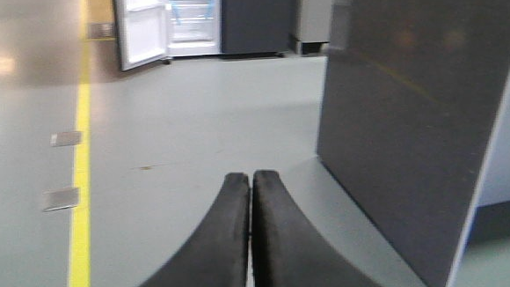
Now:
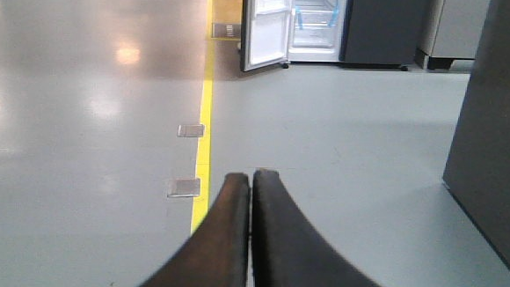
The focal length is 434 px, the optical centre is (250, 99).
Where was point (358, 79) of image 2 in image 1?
[238, 69]
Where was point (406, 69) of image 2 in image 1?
[282, 55]
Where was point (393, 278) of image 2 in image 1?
hidden
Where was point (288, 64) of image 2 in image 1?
[170, 60]
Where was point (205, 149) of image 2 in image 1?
[83, 156]
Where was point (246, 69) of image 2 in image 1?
[125, 68]
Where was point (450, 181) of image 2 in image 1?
[322, 154]
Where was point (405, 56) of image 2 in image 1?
[280, 44]
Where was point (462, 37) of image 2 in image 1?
[327, 22]
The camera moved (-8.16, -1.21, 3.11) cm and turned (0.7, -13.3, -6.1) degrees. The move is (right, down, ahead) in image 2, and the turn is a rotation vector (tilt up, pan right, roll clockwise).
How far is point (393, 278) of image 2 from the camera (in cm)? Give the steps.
Match in image 1: hidden, so can't triangulate
Depth by eye ≈ 127.4 cm
